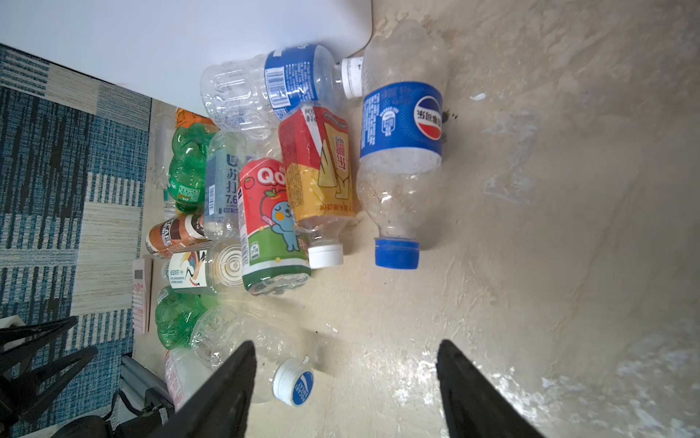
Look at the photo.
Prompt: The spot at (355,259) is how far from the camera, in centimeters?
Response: approx. 23.3cm

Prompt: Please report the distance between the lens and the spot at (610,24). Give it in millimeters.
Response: approx. 144mm

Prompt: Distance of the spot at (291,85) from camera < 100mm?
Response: no

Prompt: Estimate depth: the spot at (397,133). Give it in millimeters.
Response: approx. 157mm

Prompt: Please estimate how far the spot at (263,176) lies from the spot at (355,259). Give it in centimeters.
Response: approx. 11.8cm

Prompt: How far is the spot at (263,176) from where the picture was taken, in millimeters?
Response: approx. 245mm

